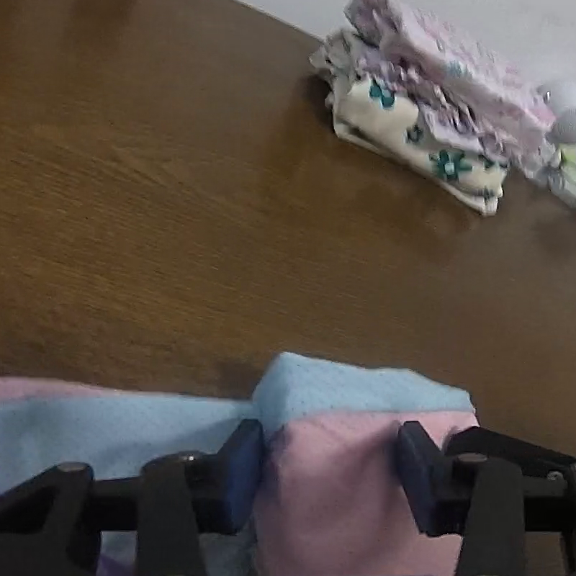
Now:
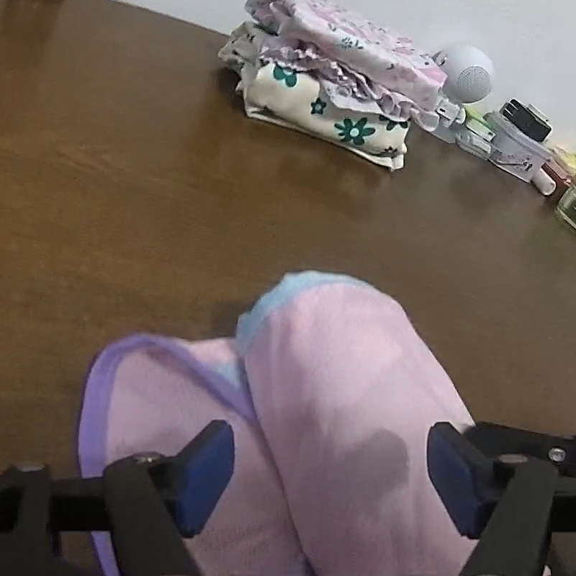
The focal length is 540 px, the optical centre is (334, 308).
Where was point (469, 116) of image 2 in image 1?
[564, 159]
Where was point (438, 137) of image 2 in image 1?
[531, 180]
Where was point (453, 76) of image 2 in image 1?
[557, 116]
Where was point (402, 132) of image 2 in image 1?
[501, 174]
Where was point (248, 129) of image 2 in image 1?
[333, 147]
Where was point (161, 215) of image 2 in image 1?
[221, 245]
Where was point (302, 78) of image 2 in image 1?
[400, 101]
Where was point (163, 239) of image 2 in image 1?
[218, 276]
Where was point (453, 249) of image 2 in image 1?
[537, 311]
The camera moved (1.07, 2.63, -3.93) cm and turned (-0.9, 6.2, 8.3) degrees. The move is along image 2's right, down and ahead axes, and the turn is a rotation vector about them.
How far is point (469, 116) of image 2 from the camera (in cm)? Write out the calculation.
Match in image 1: (564, 159)
Lens distortion: too large to triangulate
Depth by eye ≈ 72.4 cm
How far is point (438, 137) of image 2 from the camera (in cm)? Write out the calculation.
Match in image 1: (531, 180)
Lens distortion: too large to triangulate
Depth by eye ≈ 69.7 cm
